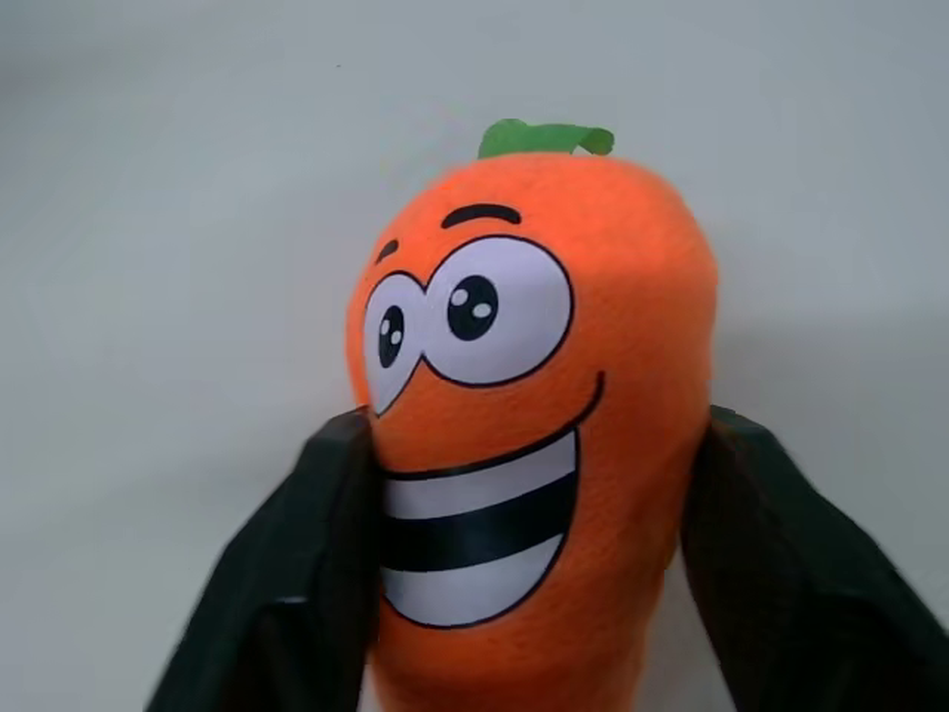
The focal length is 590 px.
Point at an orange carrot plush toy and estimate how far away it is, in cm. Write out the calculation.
Location: (531, 310)
Opposite edges: (371, 416), (708, 416)
Size in pixels = 708 - 371 = 337 px
Actual size ≈ 4.7 cm
Depth = focal length × actual size / size in pixels = 590 × 4.7 / 337 = 8.2 cm
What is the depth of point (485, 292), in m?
0.077
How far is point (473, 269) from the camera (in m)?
0.079
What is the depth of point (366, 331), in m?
0.091
